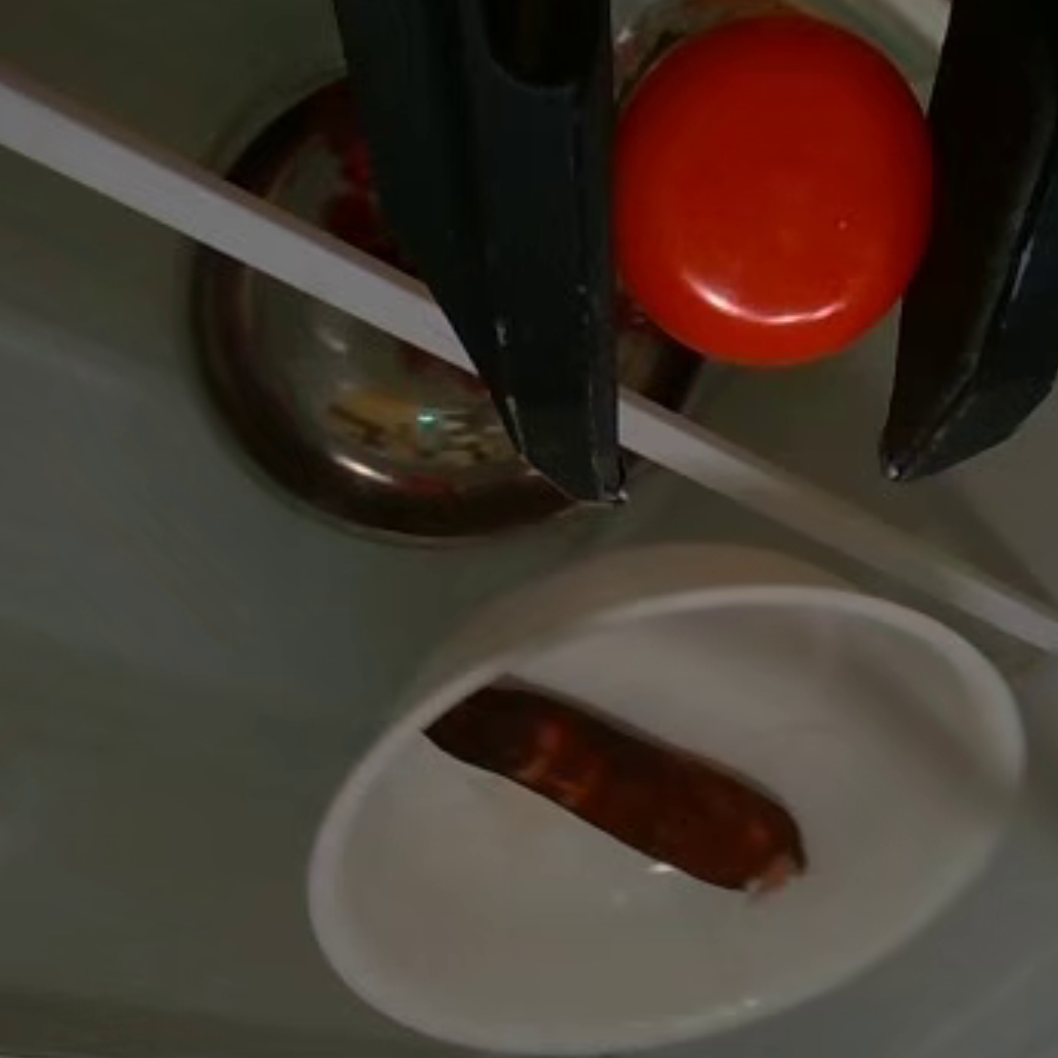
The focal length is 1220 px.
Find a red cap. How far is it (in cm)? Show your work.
Position in the image: (771, 194)
Edge pixels: (772, 16), (772, 363)
Apparent span = 363 − 16 = 347 px
Actual span ≈ 2.3 cm
Distance from the camera = focal length × actual span ÷ apparent span = 1220 × 2.3 ÷ 347 = 8.1 cm
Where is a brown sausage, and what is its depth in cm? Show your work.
Position in the image: (694, 820)
Edge pixels: (599, 829), (643, 741)
Apparent span = √((643 − 599)² + (829 − 741)²) = 98 px
Actual span ≈ 2.3 cm
Distance from the camera = focal length × actual span ÷ apparent span = 1220 × 2.3 ÷ 98 = 28.6 cm
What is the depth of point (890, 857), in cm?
29.3
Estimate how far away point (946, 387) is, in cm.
9.1
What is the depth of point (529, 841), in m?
0.299
